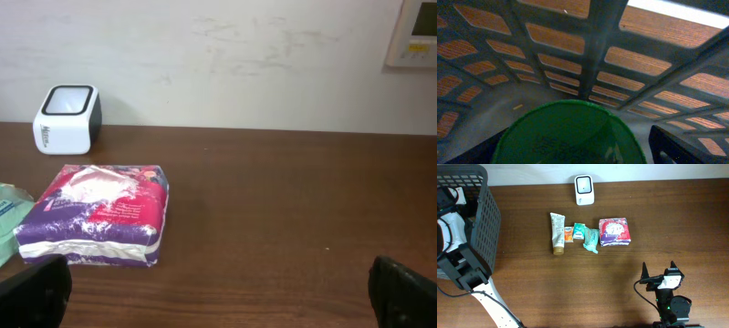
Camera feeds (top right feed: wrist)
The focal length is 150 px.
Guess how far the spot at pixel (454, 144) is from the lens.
5.0 in
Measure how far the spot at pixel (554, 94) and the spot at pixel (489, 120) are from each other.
2.6 in
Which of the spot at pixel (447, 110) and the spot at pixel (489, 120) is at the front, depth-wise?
The spot at pixel (447, 110)
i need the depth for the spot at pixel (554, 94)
5.8 in
